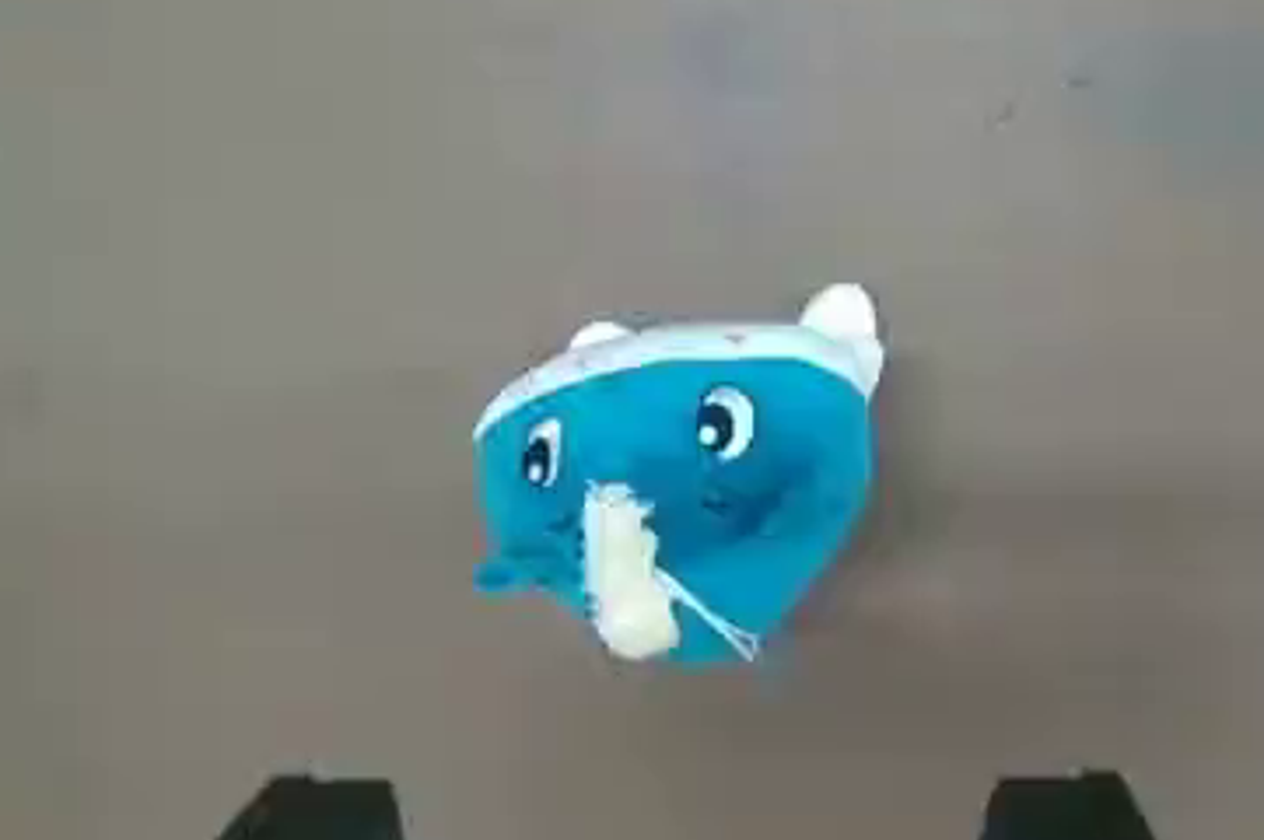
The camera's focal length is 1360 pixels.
<question>For a 20 cm opening, is the oven mitt seen at (677, 474) narrow enough?</question>
<answer>Yes</answer>
<question>How far from the camera would you say the oven mitt seen at (677, 474) is, in centimeters?</question>
<answer>42.6 cm</answer>
